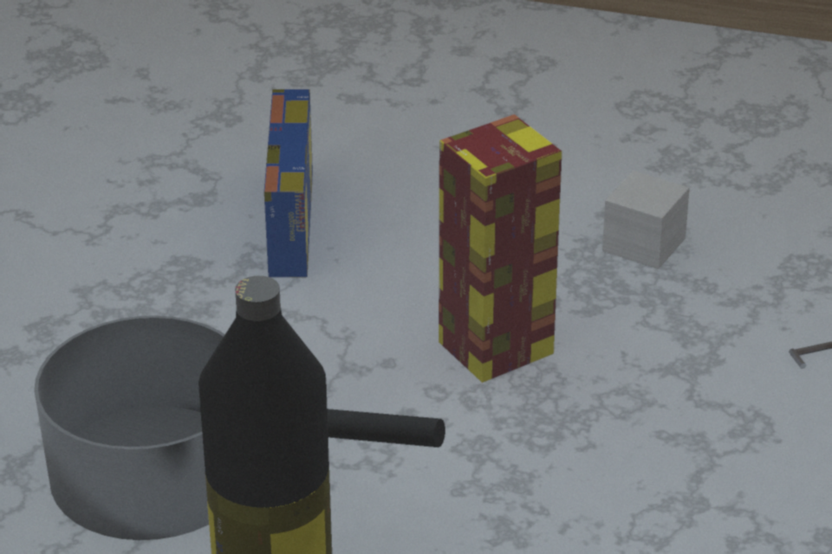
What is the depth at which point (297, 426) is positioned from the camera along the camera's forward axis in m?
1.534

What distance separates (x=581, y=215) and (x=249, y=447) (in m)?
0.680

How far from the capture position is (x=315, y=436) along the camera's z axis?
1553 millimetres

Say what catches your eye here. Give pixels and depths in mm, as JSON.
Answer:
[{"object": "pot", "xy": [152, 406], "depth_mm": 1896}, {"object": "block", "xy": [645, 219], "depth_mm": 2039}]

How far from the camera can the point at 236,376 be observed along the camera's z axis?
1.520 meters

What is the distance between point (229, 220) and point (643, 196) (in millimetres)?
390

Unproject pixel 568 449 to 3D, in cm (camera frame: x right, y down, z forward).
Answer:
(12.6, 14.2, 185.5)

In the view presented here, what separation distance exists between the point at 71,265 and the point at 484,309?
0.420 meters

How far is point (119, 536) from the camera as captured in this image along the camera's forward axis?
5.799 feet

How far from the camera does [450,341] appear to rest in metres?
1.952

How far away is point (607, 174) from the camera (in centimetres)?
219.1

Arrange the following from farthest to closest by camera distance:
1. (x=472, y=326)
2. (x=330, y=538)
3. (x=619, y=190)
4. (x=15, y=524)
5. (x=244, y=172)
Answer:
(x=244, y=172) → (x=619, y=190) → (x=472, y=326) → (x=15, y=524) → (x=330, y=538)

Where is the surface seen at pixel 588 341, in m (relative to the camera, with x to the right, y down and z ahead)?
(0.150, 0.056, 1.974)

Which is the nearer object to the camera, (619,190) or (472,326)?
(472,326)

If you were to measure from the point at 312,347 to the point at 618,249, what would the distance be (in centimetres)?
30.8

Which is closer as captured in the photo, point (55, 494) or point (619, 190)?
point (55, 494)

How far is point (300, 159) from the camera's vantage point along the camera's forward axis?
203.9cm

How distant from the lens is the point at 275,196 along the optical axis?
6.564 ft
